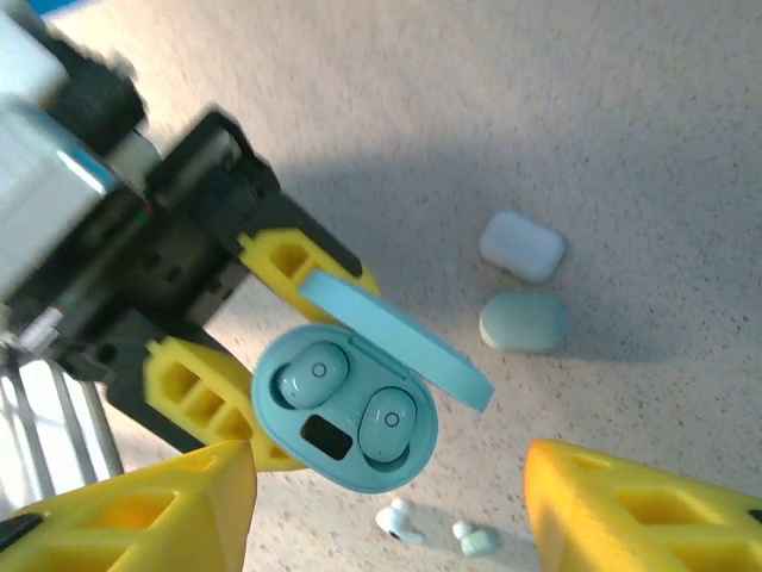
### If x were measured rightward from the left edge, which of the closed teal case seen at <524, 322> and the image centre would have the higher x, the object or the centre?
The object.

### A hand reaching in from which edge of the photo is less likely to knock the closed teal case seen at <524, 322>, right or left?
Left.

